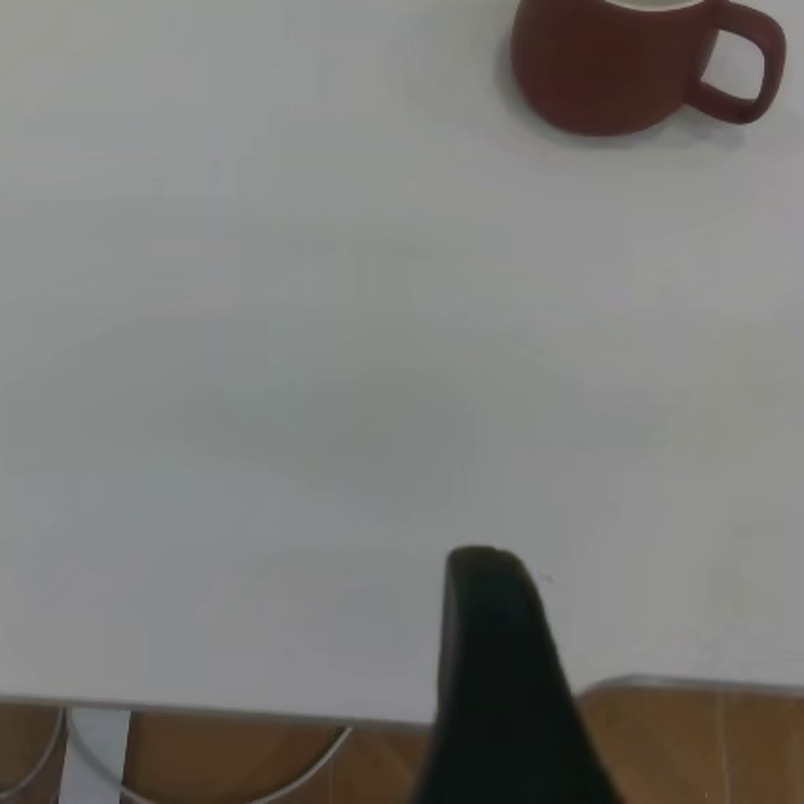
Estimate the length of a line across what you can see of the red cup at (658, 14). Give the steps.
Actual size ~ 11.2 cm
Opposite edges: (516, 14), (763, 14)
Size in pixels = 763 - 516 = 247 px
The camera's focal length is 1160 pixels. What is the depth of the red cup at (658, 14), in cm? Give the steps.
Depth = focal length * actual size / size in pixels = 1160 * 11.2 / 247 = 52.6 cm
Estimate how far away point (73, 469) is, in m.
0.504
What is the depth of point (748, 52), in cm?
60.5
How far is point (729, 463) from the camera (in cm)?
50.4
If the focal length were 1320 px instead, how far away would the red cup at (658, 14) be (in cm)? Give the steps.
Depth = focal length * actual size / size in pixels = 1320 * 11.2 / 247 = 59.9 cm
